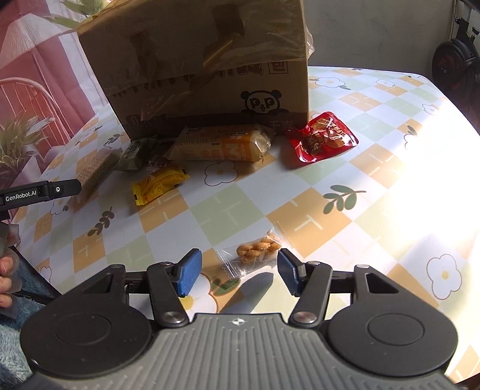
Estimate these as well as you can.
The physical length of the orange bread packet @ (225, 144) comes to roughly 11.8 centimeters.
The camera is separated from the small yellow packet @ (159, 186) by 24.5 centimeters.
